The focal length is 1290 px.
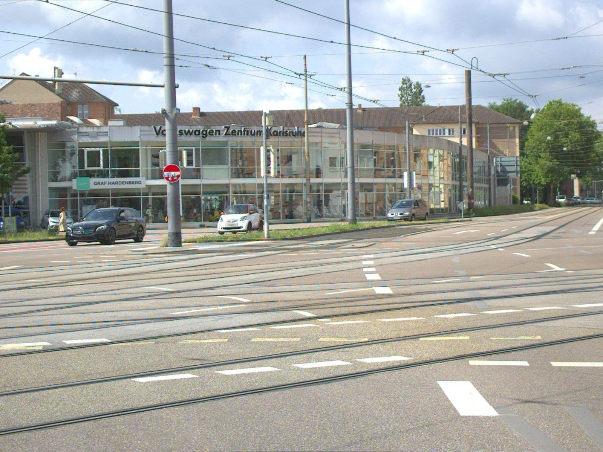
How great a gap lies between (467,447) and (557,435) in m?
0.65

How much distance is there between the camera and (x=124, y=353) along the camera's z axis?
12.4m

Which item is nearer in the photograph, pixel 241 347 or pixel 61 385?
pixel 61 385

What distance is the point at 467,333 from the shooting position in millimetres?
13672

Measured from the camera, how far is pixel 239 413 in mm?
8638

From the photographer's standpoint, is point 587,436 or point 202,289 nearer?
point 587,436

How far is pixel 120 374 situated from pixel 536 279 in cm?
1250

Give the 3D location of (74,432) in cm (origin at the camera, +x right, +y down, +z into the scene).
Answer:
(-143, 130, 815)

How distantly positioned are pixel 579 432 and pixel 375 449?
1424 mm

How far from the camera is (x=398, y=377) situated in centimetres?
1041

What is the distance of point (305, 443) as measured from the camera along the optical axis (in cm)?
767

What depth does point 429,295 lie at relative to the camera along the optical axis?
19.1 metres

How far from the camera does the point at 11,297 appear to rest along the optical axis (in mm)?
20416

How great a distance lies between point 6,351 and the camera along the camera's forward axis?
12765 millimetres

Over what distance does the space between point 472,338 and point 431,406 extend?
13.5ft

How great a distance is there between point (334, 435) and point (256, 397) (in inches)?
59.6

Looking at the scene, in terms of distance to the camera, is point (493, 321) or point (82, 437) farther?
point (493, 321)

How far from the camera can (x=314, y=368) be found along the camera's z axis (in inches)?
429

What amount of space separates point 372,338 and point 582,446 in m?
5.66

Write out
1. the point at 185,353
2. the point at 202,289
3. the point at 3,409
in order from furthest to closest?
the point at 202,289 > the point at 185,353 > the point at 3,409

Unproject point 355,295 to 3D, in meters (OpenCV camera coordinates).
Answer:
(0.80, 1.03, 19.16)

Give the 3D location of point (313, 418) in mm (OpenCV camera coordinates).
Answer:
(77, 1265, 8533)

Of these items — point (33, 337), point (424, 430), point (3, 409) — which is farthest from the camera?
point (33, 337)
